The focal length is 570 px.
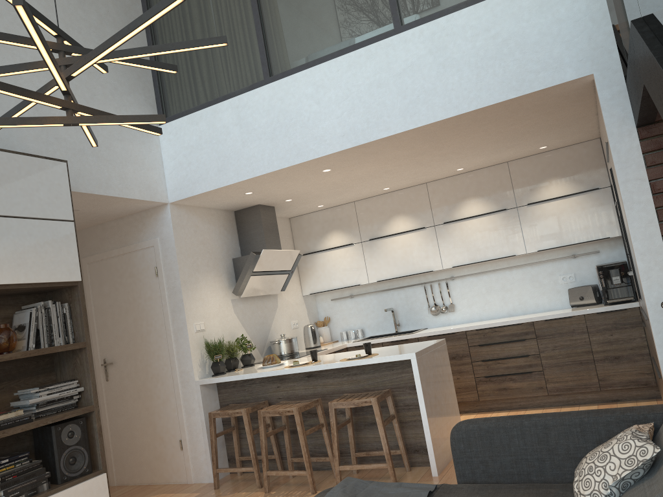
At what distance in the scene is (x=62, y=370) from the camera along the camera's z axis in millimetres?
3679

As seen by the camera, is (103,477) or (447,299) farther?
(447,299)

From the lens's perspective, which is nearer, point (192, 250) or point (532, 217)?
point (192, 250)

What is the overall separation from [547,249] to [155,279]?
3.70 metres

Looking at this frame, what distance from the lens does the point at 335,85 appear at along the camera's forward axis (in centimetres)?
433

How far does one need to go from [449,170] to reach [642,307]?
2220mm

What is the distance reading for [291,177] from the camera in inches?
192

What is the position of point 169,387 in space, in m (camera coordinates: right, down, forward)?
(-1.41, 1.21, 4.99)

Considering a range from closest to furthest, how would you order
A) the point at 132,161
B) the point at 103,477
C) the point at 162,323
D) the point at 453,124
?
the point at 103,477 → the point at 453,124 → the point at 132,161 → the point at 162,323

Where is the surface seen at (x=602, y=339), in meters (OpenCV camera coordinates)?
(2.42, 0.81, 5.14)

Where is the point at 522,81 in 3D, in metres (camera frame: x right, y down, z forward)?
(1.24, -1.08, 3.73)

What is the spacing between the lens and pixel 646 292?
3.40 metres

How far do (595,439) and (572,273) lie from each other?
376 cm

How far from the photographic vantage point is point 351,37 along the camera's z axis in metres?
4.33

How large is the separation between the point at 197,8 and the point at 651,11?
384cm

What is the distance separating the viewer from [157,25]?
5179 mm

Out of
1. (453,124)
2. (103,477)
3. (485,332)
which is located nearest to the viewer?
(103,477)

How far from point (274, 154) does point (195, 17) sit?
1.52 metres

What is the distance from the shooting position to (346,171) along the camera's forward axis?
500 centimetres

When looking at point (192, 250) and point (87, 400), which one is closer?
point (87, 400)

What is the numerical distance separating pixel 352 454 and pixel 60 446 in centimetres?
203

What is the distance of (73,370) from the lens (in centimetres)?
363

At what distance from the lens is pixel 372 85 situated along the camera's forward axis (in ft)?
13.8
